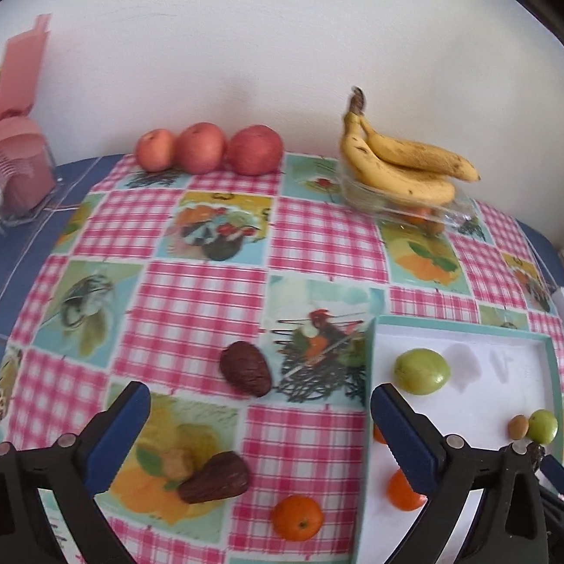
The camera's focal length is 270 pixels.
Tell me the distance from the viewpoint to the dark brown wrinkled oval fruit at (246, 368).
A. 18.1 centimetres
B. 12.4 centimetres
A.
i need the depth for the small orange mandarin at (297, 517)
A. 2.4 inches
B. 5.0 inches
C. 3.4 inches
B.
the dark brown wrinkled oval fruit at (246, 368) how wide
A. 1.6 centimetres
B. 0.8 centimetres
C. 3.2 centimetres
C.
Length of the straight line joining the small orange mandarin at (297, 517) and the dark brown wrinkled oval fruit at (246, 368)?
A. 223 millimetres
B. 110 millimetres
B.
